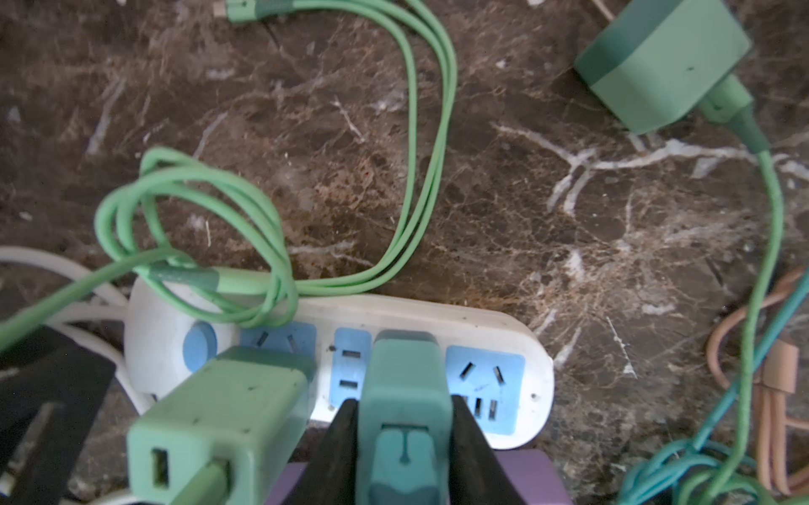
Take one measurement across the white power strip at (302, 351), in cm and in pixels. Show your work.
True size ≈ 18.8 cm
Opposite edges: (125, 325), (554, 388)
Size in pixels = √((554 − 125)² + (388 − 325)²) = 434 px
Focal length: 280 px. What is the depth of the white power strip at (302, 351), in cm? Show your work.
Distance = focal length × true size / size in pixels = 280 × 18.8 / 434 = 12.1 cm
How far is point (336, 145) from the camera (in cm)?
14.5
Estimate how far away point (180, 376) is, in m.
0.13
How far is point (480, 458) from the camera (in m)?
0.07
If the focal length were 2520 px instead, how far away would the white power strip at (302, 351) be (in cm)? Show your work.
Distance = focal length × true size / size in pixels = 2520 × 18.8 / 434 = 109.2 cm
